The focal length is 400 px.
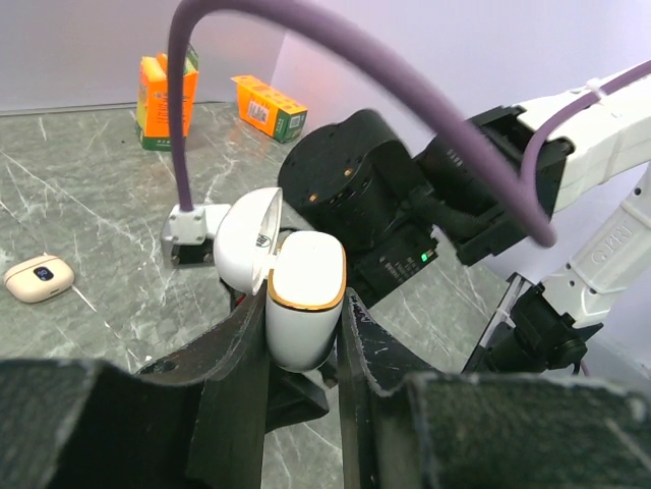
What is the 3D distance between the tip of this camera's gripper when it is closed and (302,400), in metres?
0.157

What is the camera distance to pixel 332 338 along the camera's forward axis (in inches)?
4.59

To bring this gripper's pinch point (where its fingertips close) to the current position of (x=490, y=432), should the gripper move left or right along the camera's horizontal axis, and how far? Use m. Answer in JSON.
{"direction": "right", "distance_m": 0.019}

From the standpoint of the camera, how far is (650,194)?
0.367 metres

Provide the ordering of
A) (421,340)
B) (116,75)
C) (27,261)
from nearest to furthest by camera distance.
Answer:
(27,261) < (421,340) < (116,75)

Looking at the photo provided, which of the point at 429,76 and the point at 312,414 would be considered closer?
the point at 312,414

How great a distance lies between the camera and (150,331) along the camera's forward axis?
1.338 feet

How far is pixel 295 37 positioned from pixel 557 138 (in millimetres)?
804

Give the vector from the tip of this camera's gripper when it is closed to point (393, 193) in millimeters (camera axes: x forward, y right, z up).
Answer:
(75, 45, 48)

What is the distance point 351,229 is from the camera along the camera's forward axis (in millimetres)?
223

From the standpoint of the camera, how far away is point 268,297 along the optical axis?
111 millimetres

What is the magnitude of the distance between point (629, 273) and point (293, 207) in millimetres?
381

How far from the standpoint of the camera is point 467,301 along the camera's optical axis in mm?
660

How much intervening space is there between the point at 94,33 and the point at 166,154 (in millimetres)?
217

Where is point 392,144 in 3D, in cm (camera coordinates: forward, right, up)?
(20.2, 3.4, 5.2)

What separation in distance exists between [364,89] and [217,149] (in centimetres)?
34.2

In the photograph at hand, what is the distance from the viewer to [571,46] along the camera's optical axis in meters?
0.619

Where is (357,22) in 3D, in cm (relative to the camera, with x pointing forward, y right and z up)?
(80.6, 6.8, 45.6)

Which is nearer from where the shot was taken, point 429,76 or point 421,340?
point 421,340

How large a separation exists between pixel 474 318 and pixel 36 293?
0.577m

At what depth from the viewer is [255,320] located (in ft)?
0.352

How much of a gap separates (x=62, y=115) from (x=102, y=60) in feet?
0.387

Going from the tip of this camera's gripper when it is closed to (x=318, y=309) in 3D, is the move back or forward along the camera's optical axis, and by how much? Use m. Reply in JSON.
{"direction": "back", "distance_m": 0.044}

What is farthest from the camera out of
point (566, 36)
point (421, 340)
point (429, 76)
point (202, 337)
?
point (429, 76)

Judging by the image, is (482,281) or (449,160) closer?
(449,160)

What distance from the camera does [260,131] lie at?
848mm

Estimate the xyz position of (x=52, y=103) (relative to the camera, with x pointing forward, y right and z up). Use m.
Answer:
(0.649, -0.448, 0.237)
